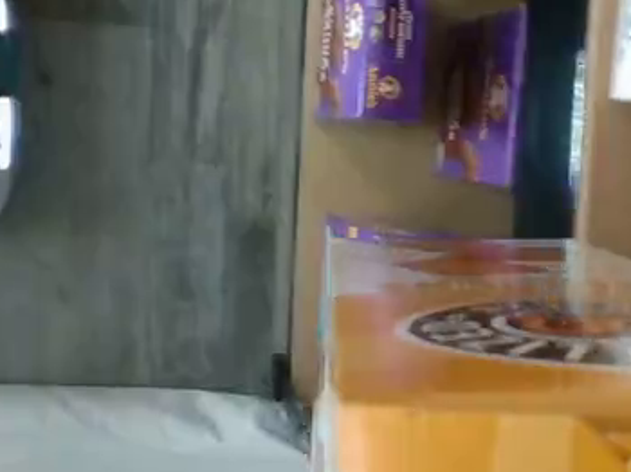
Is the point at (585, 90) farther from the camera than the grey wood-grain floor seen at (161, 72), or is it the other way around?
The grey wood-grain floor seen at (161, 72).
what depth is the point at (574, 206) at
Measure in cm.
Around 36.0 centimetres.
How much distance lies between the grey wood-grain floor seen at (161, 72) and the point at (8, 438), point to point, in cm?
Around 37.0 centimetres.
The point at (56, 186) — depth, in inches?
Around 41.2 inches.
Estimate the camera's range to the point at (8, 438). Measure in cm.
Around 101.8 centimetres.
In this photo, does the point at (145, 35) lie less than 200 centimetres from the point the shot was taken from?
Yes.
